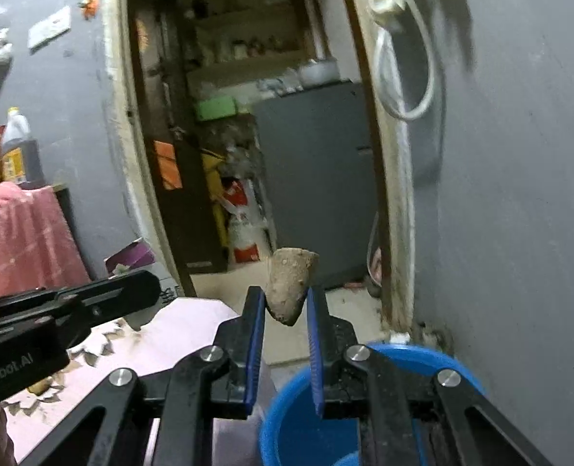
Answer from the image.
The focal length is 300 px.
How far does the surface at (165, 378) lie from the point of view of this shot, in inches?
roughly 2.8 inches
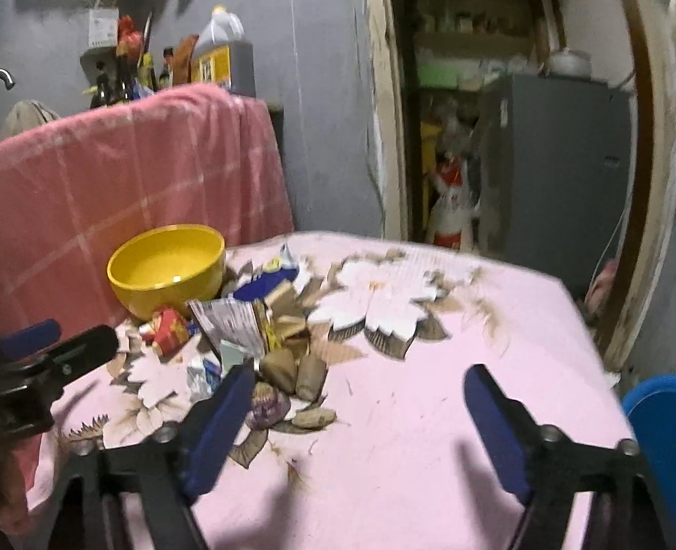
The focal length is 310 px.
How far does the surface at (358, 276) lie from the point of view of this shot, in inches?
roughly 11.3 inches
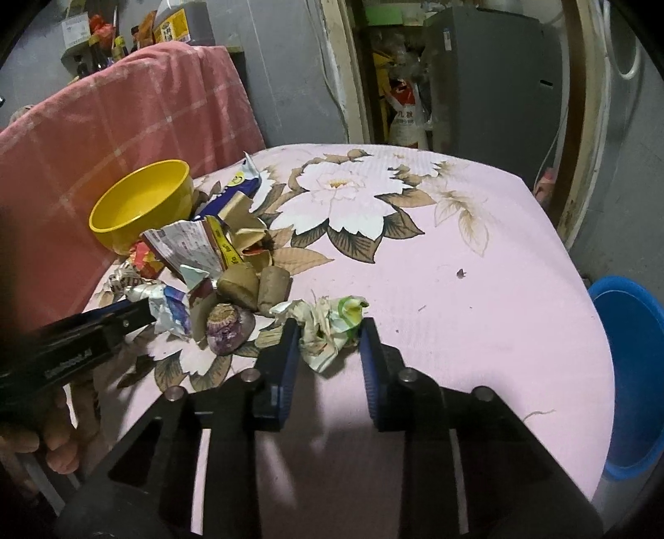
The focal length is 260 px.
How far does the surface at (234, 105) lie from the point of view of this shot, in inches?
roughly 16.9 inches
